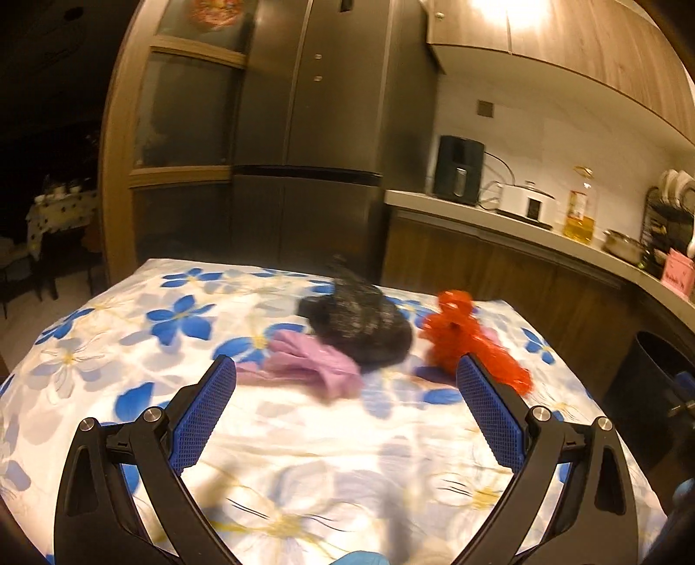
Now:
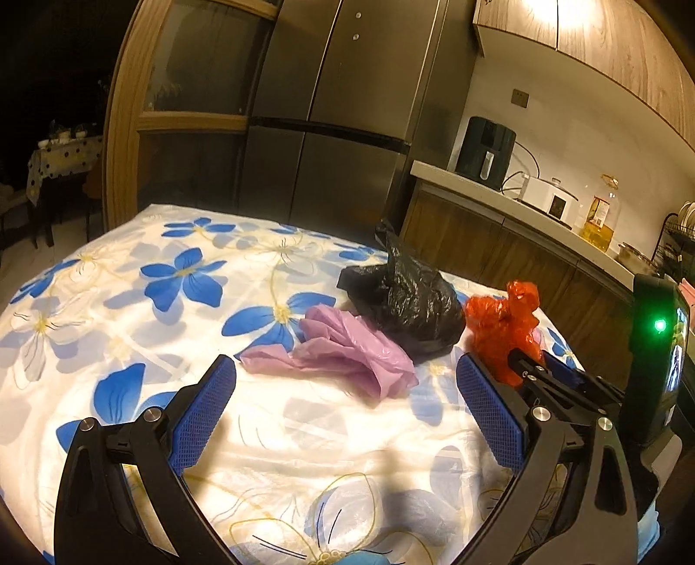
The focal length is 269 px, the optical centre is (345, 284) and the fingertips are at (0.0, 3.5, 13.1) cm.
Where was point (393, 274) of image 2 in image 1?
[336, 299]
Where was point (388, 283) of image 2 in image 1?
[332, 307]
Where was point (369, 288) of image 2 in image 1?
[320, 312]
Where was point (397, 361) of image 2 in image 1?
[339, 365]
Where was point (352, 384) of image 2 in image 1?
[312, 388]
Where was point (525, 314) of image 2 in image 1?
[461, 319]
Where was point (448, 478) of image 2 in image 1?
[396, 461]
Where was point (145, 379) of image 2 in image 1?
[153, 393]
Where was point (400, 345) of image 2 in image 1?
[347, 355]
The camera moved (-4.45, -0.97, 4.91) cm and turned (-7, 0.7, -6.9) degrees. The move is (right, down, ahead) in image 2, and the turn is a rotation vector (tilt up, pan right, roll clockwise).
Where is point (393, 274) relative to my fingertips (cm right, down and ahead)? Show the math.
In image 1: (336, 299)
Lens distortion: small
With the camera's turn undone = (336, 299) rotated by (7, -0.7, 6.9) degrees = (333, 265)
Disparity in x = 333 − 393 = -60 px
Pixels from centre = 333 − 345 = -12 px
Depth = (focal length × move right − pixels from centre × move ahead) / disparity = (269 × (-4.45) − (-12) × 4.91) / (-60) = (-1197.05 − (-58.92)) / (-60) = -1138.13 / (-60) = 19.0 cm
Right of the camera = (x − centre x) × depth / focal length = (393 − 345) × 19.0 / 269 = 3.4 cm
Down from the camera = (y − centre y) × depth / focal length = (274 − 284) × 19.0 / 269 = -0.7 cm
From the fingertips = (right, down, depth) − fingertips = (3.4, -0.7, 19.0) − (0.0, 3.5, 13.1) = (3.4, -4.2, 5.9) cm
Between the fingers? no
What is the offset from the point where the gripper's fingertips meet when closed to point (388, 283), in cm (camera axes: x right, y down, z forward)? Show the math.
In image 1: (332, 307)
Lens distortion: small
With the camera's turn undone = (332, 307) rotated by (7, -0.7, 6.9) degrees = (328, 272)
Disparity in x = 328 − 388 = -60 px
Pixels from centre = 328 − 345 = -17 px
Depth = (focal length × move right − pixels from centre × move ahead) / disparity = (269 × (-4.45) − (-17) × 4.91) / (-60) = (-1197.05 − (-83.47)) / (-60) = -1113.58 / (-60) = 18.6 cm
Right of the camera = (x − centre x) × depth / focal length = (388 − 345) × 18.6 / 269 = 3.0 cm
Down from the camera = (y − centre y) × depth / focal length = (283 − 284) × 18.6 / 269 = -0.1 cm
From the fingertips = (right, down, depth) − fingertips = (3.0, -0.1, 18.6) − (0.0, 3.5, 13.1) = (3.0, -3.6, 5.5) cm
Between the fingers? no
